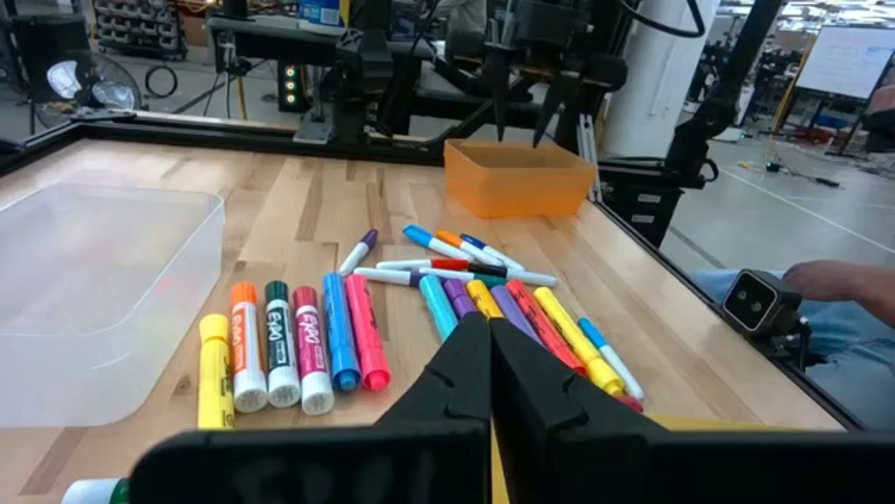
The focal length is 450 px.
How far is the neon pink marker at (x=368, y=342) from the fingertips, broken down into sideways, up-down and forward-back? 7 cm to the left / 11 cm down / 17 cm forward.
